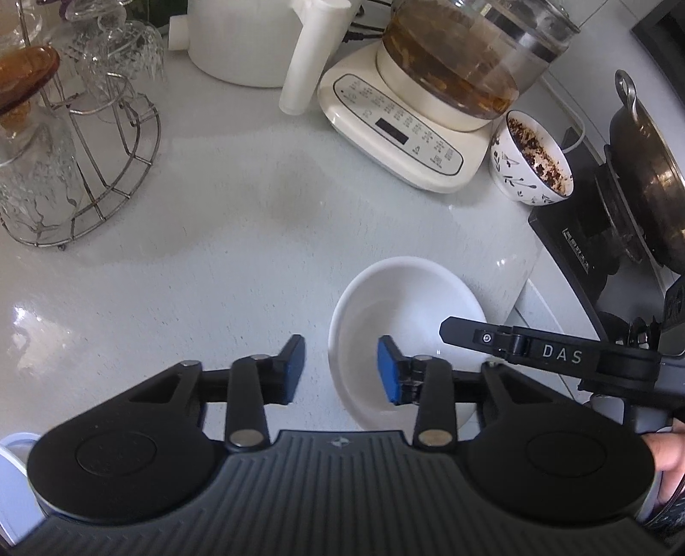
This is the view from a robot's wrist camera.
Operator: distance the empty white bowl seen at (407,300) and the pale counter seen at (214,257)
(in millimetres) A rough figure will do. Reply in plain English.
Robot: Roughly 133 mm.
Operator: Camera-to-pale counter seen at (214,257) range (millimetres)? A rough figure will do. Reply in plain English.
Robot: 207 mm, roughly.
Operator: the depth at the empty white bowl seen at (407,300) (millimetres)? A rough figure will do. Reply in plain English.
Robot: Close to 211 mm.
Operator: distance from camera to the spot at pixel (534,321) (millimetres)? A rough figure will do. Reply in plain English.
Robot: Its depth is about 332 mm.
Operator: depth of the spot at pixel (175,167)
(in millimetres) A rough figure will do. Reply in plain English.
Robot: Around 215 mm.
